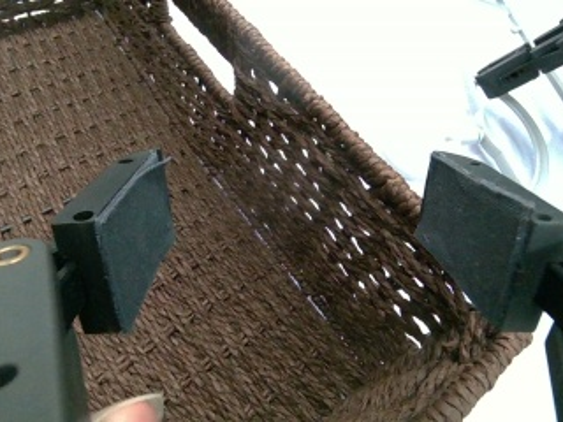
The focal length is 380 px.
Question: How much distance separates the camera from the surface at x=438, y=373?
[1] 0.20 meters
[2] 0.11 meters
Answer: 2

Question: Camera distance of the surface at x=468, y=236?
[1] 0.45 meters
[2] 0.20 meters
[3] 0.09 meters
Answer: 3

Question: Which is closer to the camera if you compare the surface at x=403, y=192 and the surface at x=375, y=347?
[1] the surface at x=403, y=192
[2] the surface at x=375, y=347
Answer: 1

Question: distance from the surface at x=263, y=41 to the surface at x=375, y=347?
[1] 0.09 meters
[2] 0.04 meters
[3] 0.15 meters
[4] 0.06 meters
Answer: 3

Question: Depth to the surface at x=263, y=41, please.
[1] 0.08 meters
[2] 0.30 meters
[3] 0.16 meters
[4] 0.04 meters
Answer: 3

